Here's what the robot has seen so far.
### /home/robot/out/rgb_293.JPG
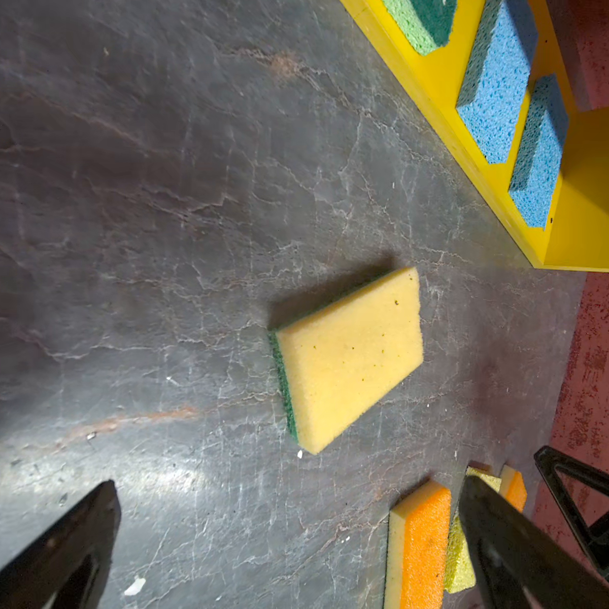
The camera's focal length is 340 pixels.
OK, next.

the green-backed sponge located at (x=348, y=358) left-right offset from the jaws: 3.7 cm to the right.
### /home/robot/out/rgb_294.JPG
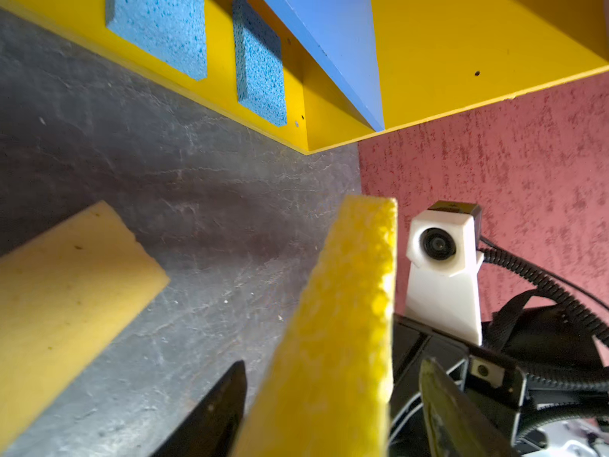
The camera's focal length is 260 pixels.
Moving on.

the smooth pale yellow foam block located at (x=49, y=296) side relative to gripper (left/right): Left.
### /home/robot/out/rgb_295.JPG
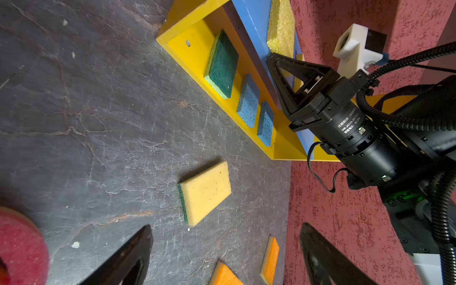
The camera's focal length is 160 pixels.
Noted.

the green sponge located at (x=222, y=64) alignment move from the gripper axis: 0.4 cm to the left, 7.3 cm up.
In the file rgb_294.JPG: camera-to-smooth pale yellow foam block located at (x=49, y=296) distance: 14.5 cm.
